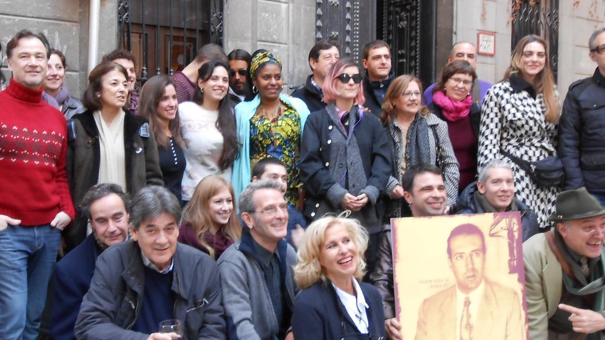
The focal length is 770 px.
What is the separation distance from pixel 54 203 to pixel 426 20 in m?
6.90

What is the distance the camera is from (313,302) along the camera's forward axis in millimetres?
3679

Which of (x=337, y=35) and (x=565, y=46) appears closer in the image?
(x=337, y=35)

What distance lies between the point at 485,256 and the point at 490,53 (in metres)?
6.79

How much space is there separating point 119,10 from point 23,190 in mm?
3134

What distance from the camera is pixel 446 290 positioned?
3993 millimetres

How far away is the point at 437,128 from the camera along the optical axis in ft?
17.9

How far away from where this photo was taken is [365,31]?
30.1ft

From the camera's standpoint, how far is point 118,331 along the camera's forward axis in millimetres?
3517

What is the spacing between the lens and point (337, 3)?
8713mm

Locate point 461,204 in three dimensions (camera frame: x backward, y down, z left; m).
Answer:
(-5.18, 0.23, -1.05)

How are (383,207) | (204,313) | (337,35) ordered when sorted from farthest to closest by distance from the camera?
(337,35)
(383,207)
(204,313)

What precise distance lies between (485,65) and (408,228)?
6876mm

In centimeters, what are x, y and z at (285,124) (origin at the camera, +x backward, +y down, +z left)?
(-535, -31, 12)

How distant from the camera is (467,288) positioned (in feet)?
13.2

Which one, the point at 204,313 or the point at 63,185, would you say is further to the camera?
the point at 63,185

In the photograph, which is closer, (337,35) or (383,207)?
(383,207)

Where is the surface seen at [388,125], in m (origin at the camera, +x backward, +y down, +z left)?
(-5.52, -0.31, -0.61)

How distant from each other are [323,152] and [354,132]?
0.26 meters

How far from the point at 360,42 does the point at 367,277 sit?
16.3ft

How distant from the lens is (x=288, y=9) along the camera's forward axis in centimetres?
804

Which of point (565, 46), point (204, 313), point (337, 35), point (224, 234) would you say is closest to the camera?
point (204, 313)

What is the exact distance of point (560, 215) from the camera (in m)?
4.28
